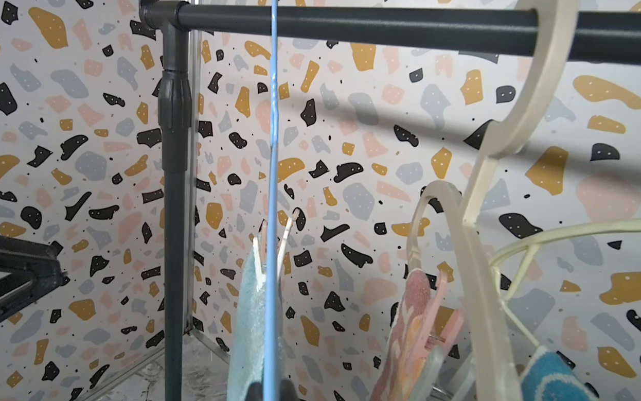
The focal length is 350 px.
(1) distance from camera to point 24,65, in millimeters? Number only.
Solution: 479
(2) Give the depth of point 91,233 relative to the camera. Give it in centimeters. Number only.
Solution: 63.8
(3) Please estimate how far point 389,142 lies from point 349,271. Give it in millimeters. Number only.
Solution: 228
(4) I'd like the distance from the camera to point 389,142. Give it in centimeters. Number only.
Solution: 56.4
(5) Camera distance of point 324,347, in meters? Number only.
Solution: 0.707
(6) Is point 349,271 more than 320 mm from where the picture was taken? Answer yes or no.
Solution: Yes.
